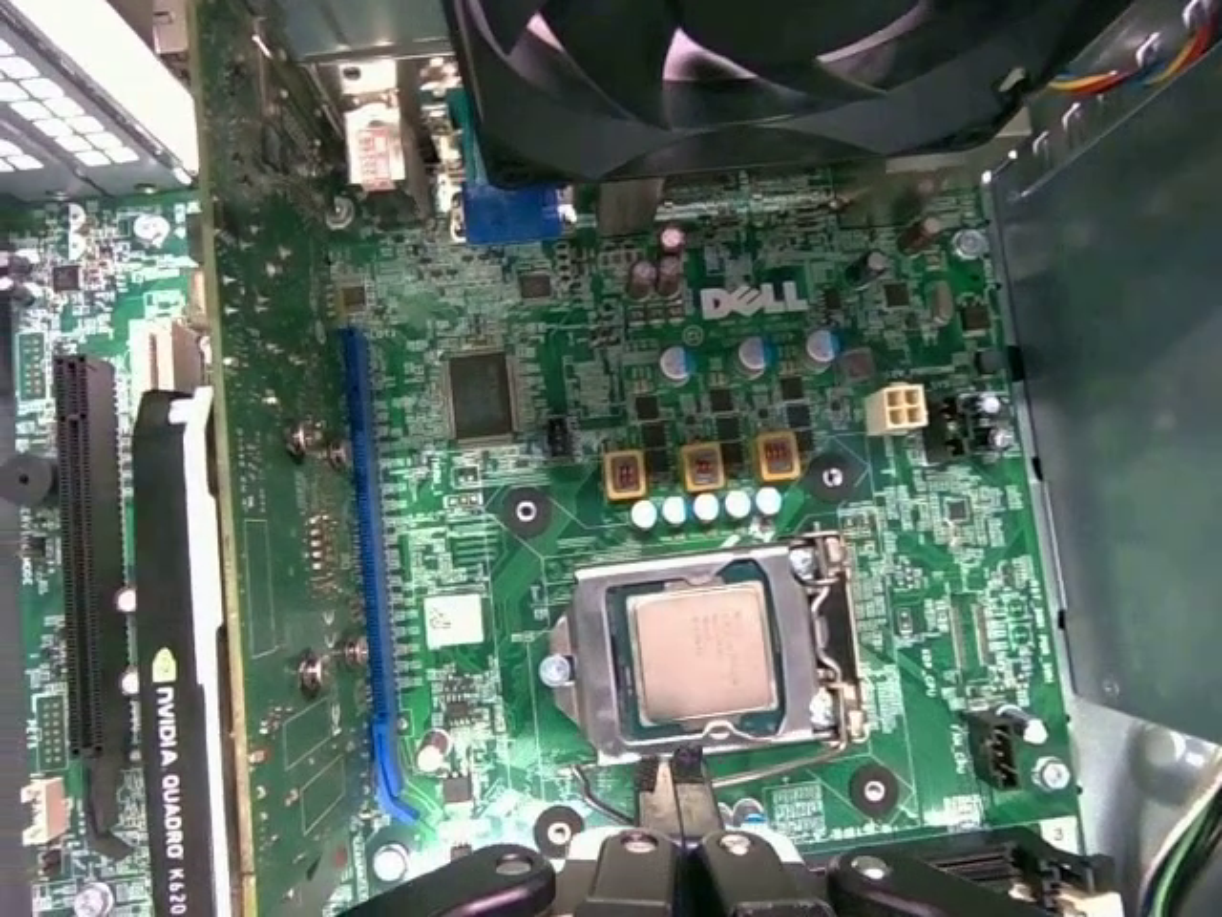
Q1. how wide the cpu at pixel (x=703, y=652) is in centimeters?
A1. Best guess: 3 cm.

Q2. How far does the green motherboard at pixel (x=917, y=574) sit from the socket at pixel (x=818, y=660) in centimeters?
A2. The distance is about 3 cm.

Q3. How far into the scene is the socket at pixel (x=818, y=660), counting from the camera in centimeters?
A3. Estimated at 18 cm.

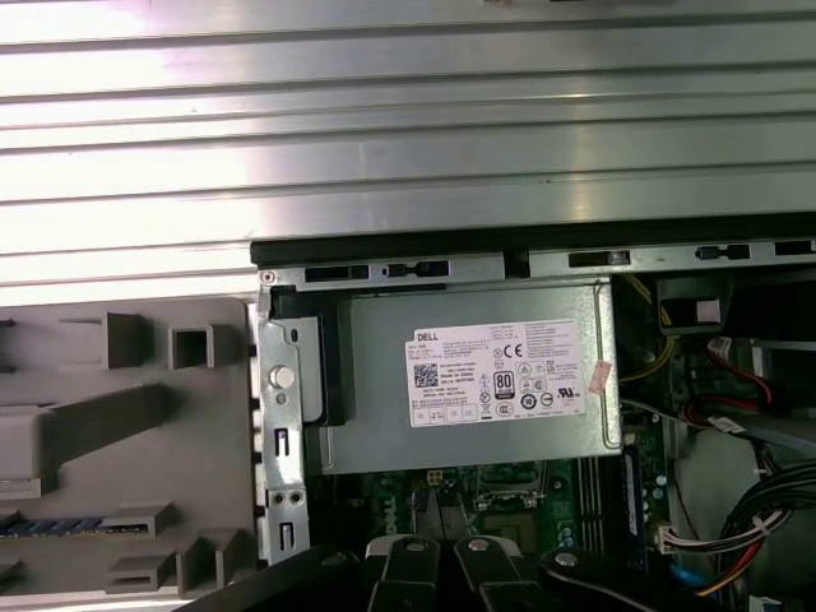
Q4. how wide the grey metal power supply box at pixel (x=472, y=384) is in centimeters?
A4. Best guess: 8 cm.

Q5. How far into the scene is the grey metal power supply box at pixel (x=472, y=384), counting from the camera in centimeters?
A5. Estimated at 22 cm.

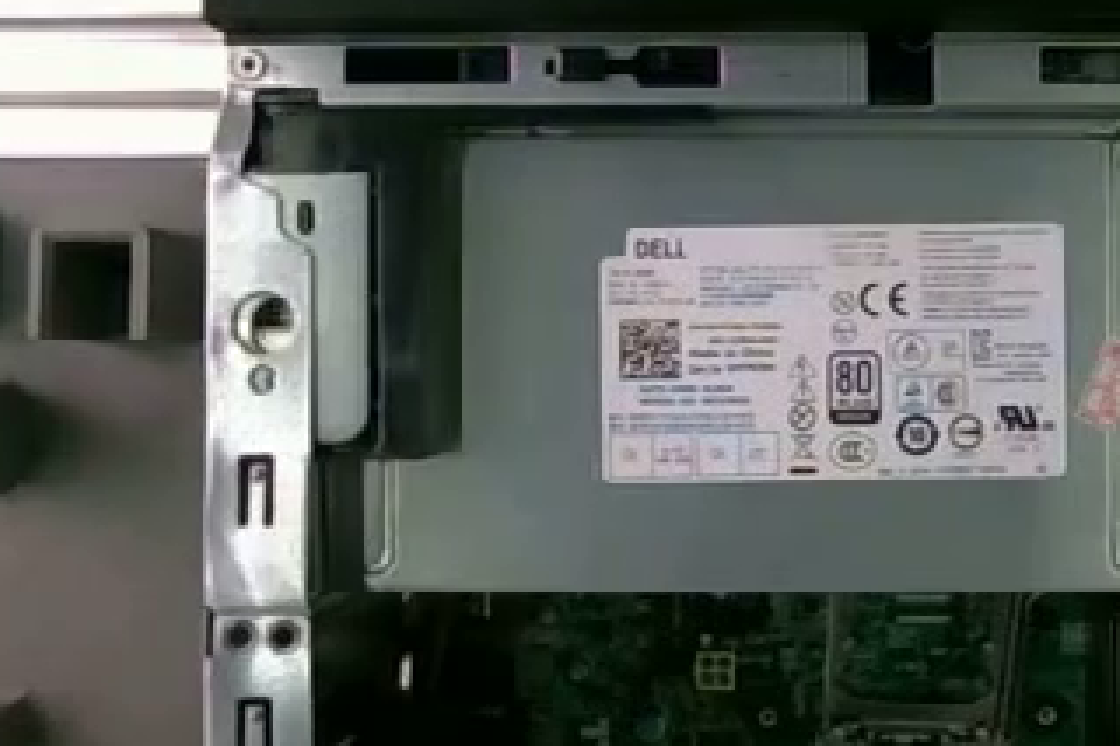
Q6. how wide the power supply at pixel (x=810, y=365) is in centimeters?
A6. Best guess: 8 cm.

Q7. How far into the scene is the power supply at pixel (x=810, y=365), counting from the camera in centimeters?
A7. Estimated at 23 cm.

